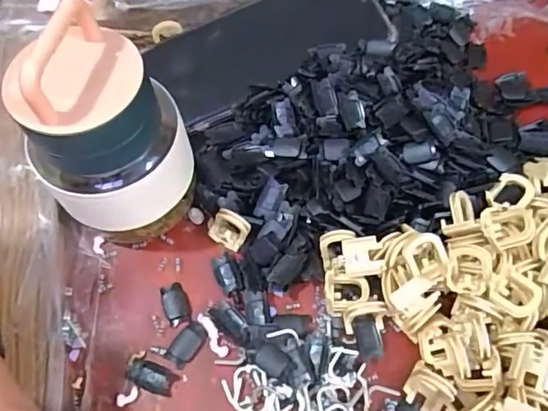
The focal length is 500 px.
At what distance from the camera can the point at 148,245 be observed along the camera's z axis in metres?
0.302

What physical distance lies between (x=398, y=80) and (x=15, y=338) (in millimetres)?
263

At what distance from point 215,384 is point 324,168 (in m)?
0.133

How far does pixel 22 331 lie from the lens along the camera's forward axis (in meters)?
0.268

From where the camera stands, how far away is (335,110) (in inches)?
11.61

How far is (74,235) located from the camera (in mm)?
306

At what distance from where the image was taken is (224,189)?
0.300 metres

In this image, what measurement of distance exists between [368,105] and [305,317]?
131mm

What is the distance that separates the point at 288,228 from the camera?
28.9 centimetres

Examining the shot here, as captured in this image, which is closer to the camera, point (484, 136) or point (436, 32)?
point (484, 136)

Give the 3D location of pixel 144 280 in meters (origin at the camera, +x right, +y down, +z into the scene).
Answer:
(-0.075, 0.043, 0.292)

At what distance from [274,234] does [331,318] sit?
5.7 centimetres

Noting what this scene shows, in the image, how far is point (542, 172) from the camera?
0.927 ft

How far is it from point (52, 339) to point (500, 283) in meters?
0.238

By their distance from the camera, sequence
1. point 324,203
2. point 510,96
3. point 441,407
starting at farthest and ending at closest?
point 510,96 > point 324,203 > point 441,407

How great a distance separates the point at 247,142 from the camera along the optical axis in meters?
0.304

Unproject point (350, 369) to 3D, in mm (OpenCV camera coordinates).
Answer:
(41, 86, 262)

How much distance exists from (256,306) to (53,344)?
10.7 cm

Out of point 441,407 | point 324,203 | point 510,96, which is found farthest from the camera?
point 510,96

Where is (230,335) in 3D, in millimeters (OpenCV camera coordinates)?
(-24, 70, 272)

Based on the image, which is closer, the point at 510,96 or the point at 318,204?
the point at 318,204

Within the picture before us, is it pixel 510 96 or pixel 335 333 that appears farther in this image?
pixel 510 96

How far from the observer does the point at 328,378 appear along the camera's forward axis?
25.8 cm
